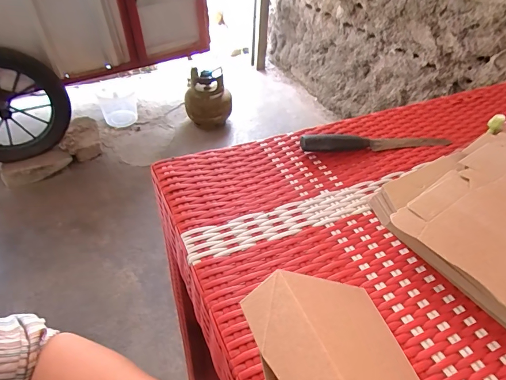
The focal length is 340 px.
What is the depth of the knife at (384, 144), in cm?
53.6
